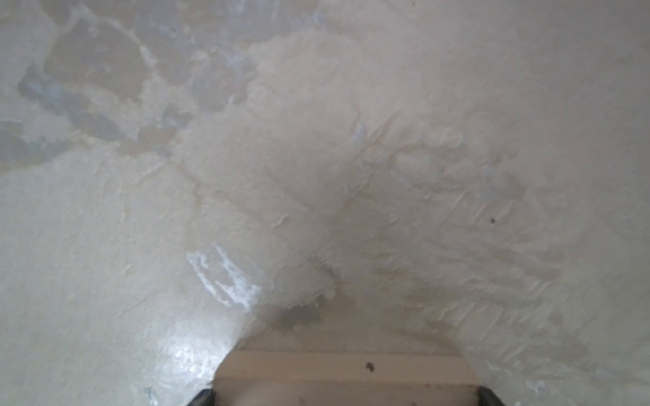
What is the depth value of point (297, 74)? Roughly is fine. 10 centimeters
Along the viewing direction, how far away is point (471, 261)? Roughly is fine. 9 centimeters
Is point (118, 187) nearer the camera than point (430, 401) is? Yes or no? no
Let me know the depth of point (495, 248). Roughly is fine. 9 centimeters
Please verify whether the lens is less than 30 centimeters from point (162, 335). Yes or no? yes
Let me know the depth of point (138, 233). Roughly is fine. 10 centimeters
